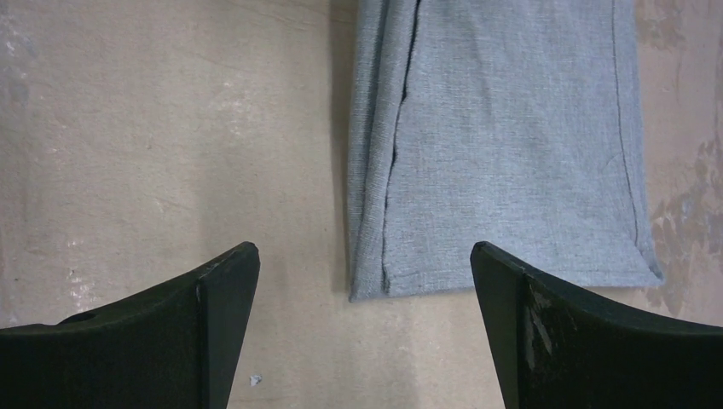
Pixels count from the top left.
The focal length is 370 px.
what's the side-to-side gap from the fingers to the cloth at x=495, y=134
Options: right: 0.085 m | left: 0.085 m
right: 0.085 m
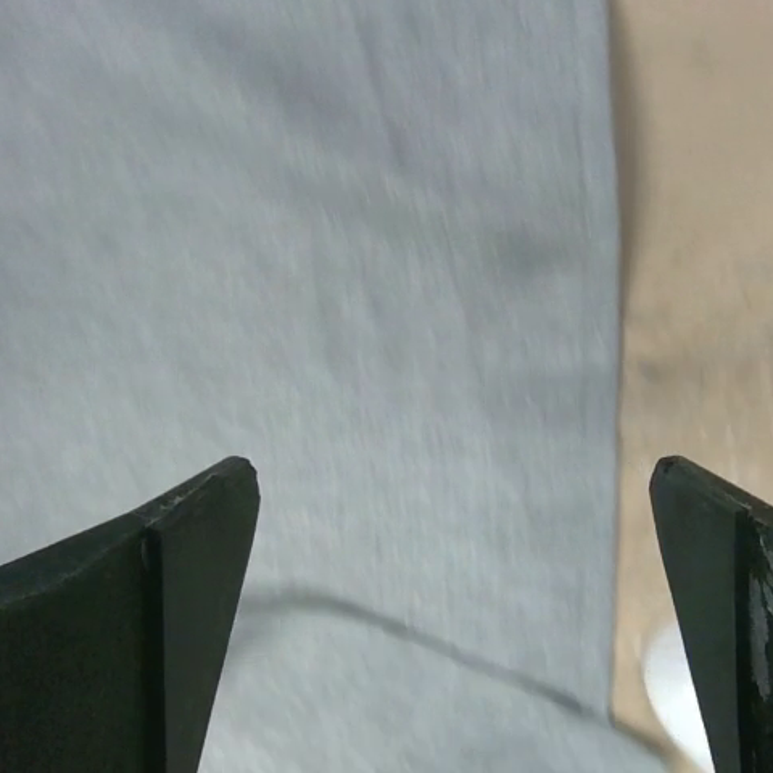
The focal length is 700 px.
what's the side-to-side gap from the fingers to the grey cloth at x=179, y=232
Options: left: 0.104 m | right: 0.104 m
left: 0.104 m
